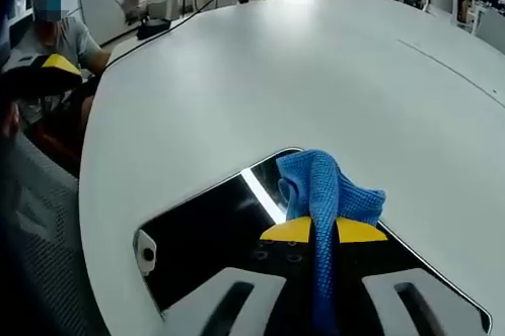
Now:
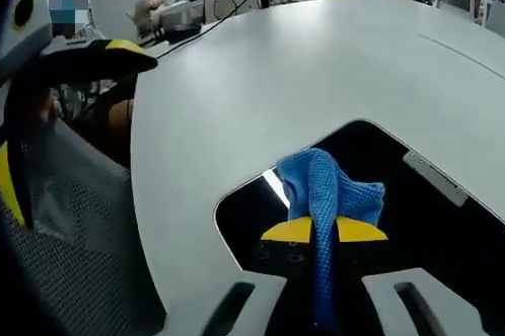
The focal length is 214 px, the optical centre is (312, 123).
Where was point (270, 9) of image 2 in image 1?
[250, 4]
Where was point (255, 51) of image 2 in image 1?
[212, 54]
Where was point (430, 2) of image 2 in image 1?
[420, 6]
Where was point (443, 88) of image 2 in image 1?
[416, 108]
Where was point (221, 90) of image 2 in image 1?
[167, 101]
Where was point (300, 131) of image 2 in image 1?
[230, 159]
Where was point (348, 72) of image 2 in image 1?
[303, 85]
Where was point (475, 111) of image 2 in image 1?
[450, 140]
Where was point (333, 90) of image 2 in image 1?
[279, 108]
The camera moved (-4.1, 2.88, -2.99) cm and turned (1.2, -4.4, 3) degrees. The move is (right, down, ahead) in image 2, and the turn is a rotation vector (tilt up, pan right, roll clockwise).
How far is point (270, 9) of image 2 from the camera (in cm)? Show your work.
Same point in image 1: (250, 4)
Lens distortion: too large to triangulate
Depth by eye ≈ 61.7 cm
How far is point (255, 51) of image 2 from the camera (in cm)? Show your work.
Same point in image 1: (212, 54)
Lens distortion: too large to triangulate
Depth by eye ≈ 34.2 cm
